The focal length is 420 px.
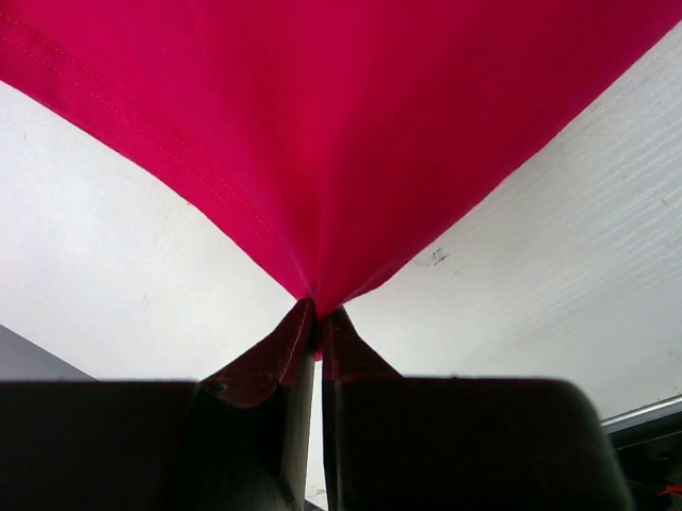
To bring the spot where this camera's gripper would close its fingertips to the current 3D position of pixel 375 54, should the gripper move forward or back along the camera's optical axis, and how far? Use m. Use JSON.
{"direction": "back", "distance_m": 0.021}

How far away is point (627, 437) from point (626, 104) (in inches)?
7.45

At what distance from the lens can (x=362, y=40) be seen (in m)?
0.127

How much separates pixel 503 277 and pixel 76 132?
0.205 m

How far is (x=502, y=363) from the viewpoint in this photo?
0.698ft

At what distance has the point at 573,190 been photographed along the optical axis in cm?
15.1

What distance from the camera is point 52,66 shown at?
0.522 feet

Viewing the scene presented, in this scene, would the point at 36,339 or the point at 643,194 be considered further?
the point at 36,339

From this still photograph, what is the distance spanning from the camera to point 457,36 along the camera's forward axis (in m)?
0.120

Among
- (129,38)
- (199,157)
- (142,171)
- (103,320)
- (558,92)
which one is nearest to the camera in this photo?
(558,92)

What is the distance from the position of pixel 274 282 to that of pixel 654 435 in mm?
220

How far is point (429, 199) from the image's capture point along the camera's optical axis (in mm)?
148

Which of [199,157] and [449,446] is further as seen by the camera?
[199,157]

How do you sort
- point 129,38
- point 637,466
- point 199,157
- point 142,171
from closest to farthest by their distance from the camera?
1. point 129,38
2. point 199,157
3. point 142,171
4. point 637,466

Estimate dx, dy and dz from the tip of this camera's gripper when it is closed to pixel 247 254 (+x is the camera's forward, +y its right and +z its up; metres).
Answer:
(0.051, -0.037, 0.020)

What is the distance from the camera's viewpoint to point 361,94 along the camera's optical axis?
0.450ft

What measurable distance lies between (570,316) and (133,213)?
217mm

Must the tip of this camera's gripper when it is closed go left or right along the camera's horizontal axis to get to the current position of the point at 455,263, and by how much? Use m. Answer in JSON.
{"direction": "right", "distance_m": 0.058}

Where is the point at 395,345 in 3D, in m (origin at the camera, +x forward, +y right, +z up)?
(0.224, 0.032, -0.045)

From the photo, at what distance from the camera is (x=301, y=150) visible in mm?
153

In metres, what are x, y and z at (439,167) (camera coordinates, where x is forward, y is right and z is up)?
(0.144, 0.036, 0.033)

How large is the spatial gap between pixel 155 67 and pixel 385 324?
0.153 meters

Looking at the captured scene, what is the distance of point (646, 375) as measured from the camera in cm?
19.4

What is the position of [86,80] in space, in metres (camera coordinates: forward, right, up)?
(0.161, -0.097, 0.071)

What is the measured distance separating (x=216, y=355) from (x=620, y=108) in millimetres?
247

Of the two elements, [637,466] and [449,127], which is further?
[637,466]

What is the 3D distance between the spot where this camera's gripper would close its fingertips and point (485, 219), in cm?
7.6
